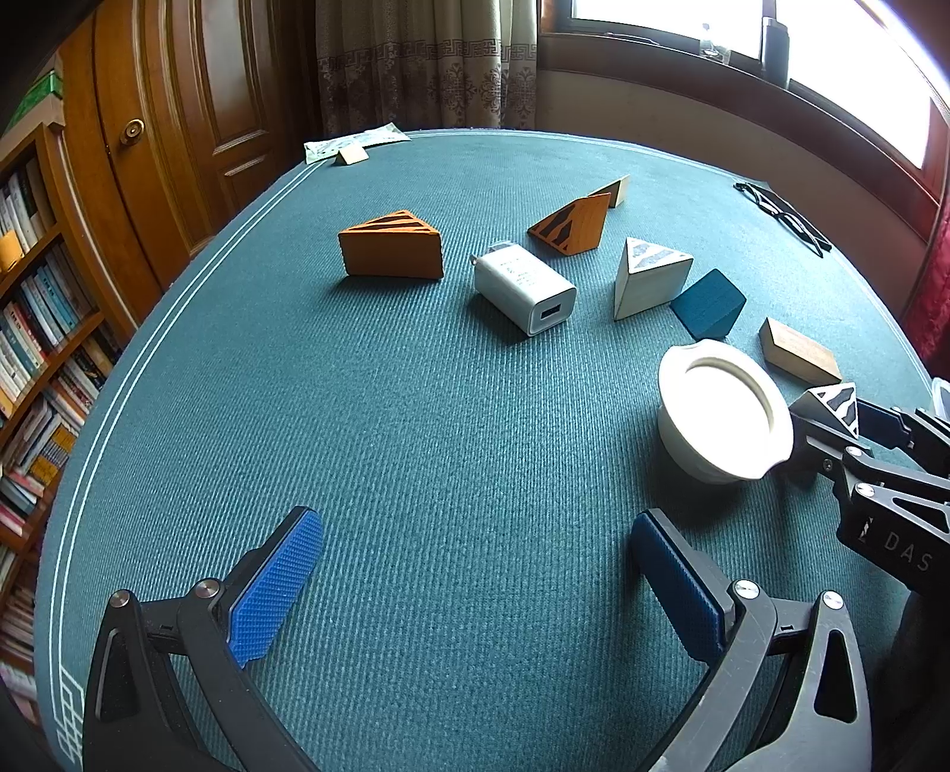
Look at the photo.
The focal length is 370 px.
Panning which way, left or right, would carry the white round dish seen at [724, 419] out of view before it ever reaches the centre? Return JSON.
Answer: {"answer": "left"}
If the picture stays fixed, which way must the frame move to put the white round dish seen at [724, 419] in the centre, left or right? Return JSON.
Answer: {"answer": "right"}
